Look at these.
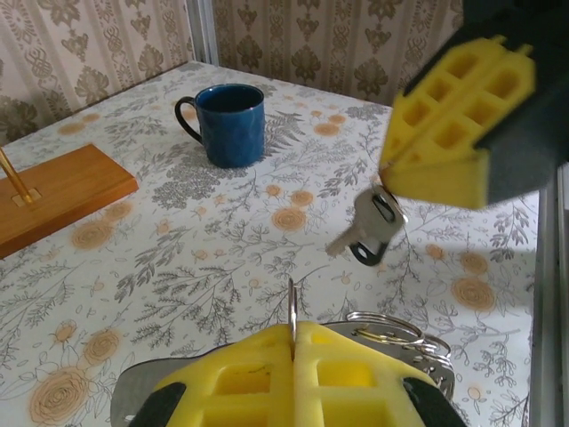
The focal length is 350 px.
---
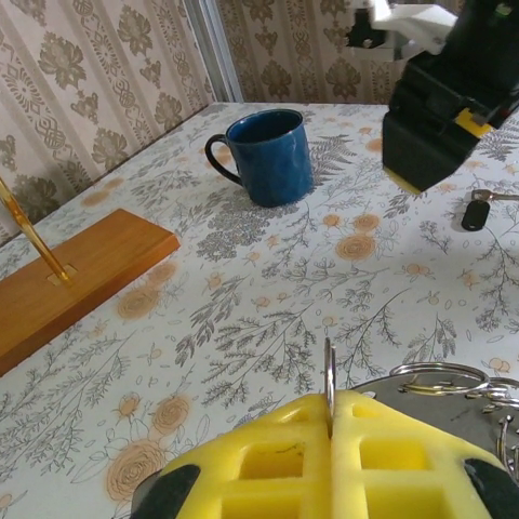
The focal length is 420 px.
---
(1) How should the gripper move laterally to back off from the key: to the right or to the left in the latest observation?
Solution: Left
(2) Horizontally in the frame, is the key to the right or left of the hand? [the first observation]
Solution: Right
